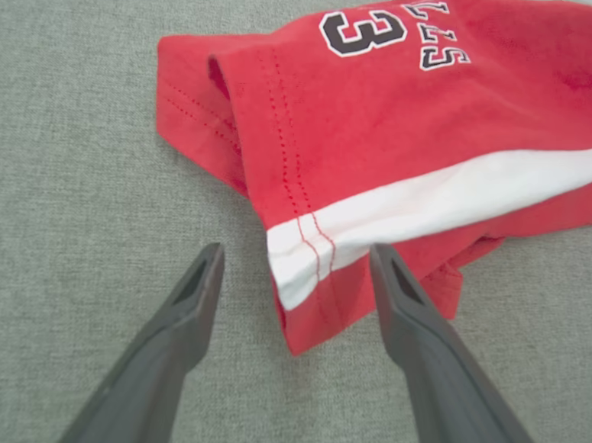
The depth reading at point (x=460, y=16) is 15 cm.
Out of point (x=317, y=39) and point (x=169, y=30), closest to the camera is point (x=317, y=39).
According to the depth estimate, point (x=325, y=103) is 12 cm from the camera.
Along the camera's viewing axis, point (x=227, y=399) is 12 cm out.
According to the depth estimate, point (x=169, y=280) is 12 cm from the camera.
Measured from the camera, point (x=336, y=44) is 12 cm away.
